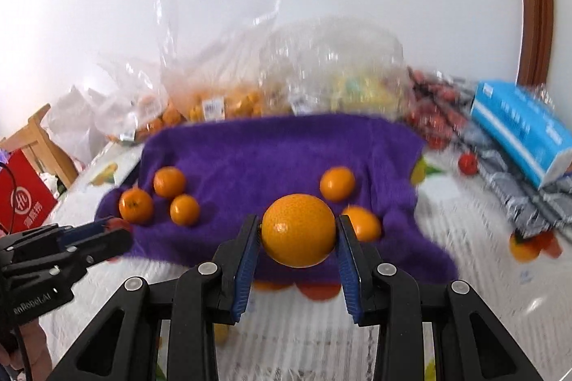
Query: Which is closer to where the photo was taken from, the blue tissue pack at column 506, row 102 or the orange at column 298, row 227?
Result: The orange
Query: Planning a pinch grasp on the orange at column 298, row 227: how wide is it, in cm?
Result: Approx. 3.2 centimetres
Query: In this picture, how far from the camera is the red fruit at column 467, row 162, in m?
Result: Approx. 0.240 metres
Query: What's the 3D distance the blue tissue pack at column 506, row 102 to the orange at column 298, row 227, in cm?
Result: Approx. 30.0 centimetres
